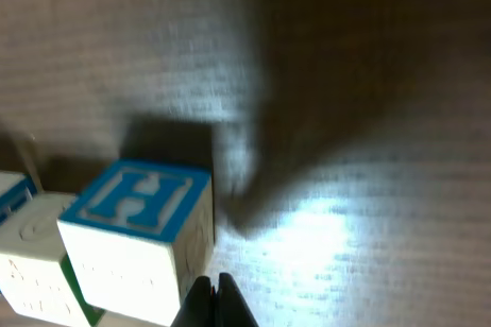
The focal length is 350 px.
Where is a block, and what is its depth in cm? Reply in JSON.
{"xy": [137, 224], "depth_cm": 7.9}
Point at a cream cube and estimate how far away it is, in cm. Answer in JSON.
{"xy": [23, 256], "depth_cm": 9.2}
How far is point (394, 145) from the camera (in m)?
0.078
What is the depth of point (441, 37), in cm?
6.4
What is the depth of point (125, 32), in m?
0.082
